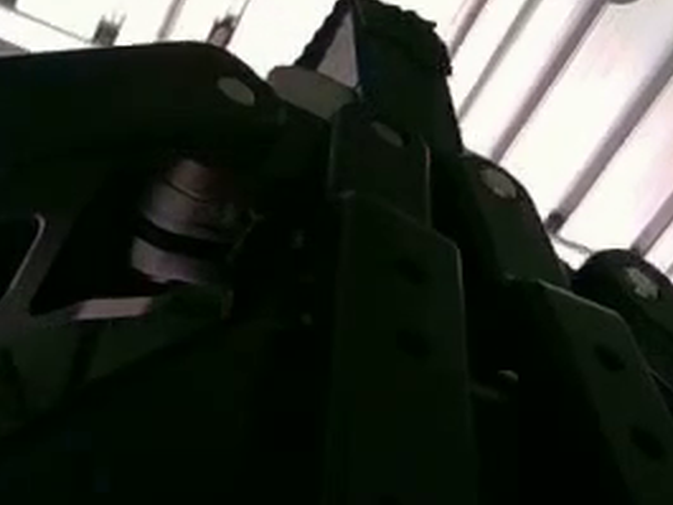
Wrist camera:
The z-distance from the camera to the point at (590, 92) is 0.393 metres.
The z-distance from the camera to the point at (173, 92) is 0.106 metres.
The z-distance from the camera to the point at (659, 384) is 0.107 metres.
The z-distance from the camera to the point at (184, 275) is 0.111 metres.
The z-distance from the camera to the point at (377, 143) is 0.119 metres.
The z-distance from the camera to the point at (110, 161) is 0.097 metres.
